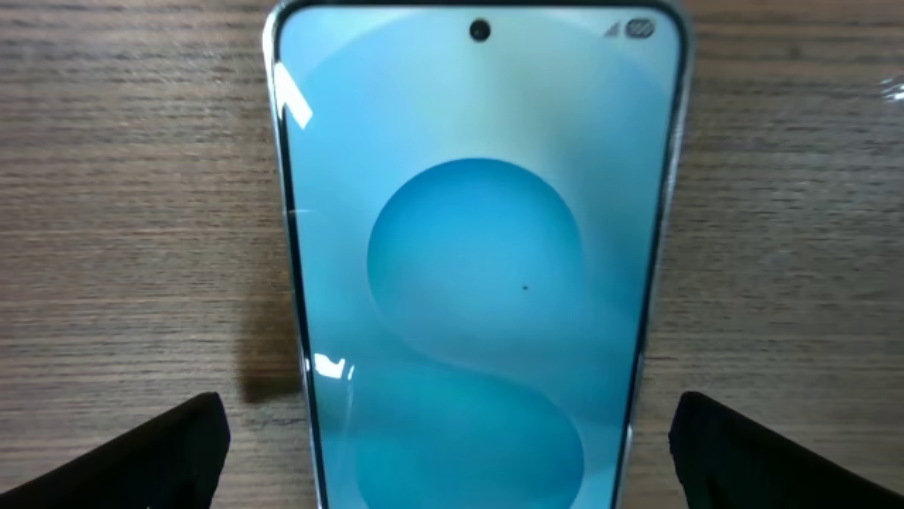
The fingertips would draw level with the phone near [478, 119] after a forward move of 1.6 cm.
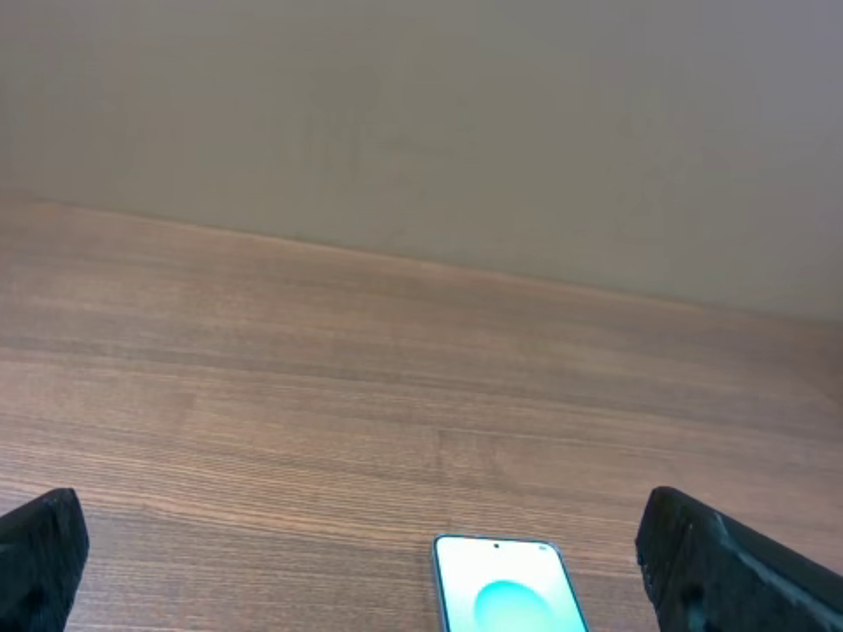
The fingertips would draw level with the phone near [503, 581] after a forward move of 12.4 cm.
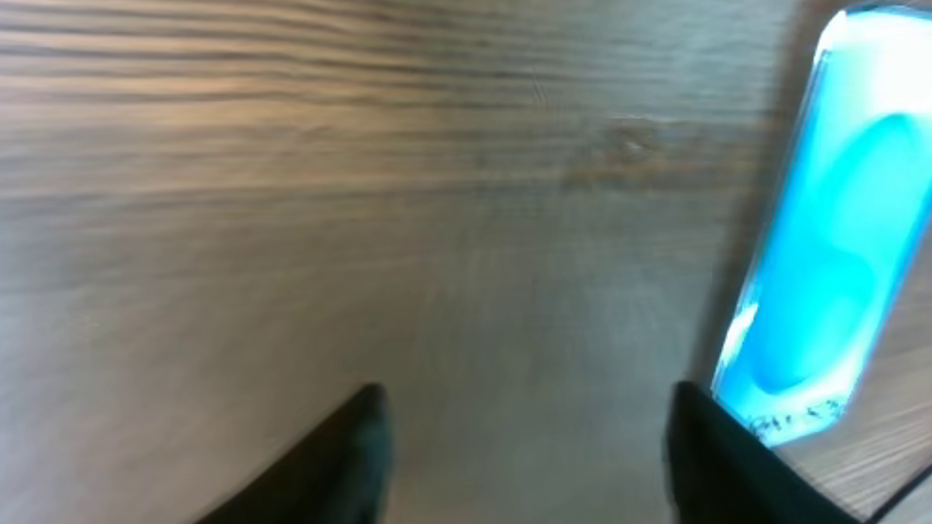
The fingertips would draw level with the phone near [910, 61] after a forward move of 8.0 cm.
